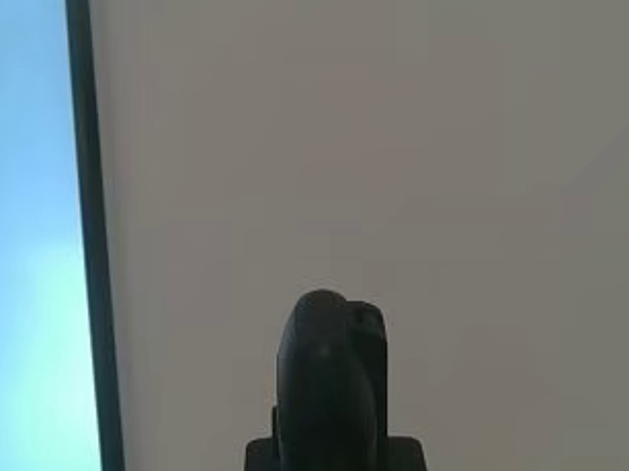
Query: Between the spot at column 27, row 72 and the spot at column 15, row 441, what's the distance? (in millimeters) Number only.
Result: 575
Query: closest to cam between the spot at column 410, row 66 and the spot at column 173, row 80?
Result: spot at column 410, row 66
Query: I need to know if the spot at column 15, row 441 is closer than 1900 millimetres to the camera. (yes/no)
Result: yes
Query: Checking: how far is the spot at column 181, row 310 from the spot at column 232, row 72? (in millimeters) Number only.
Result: 256
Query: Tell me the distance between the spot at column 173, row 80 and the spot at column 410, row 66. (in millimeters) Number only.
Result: 311
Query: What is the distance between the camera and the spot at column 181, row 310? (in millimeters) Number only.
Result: 852
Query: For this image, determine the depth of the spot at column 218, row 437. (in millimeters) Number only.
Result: 813
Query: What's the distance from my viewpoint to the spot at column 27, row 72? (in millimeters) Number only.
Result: 1141
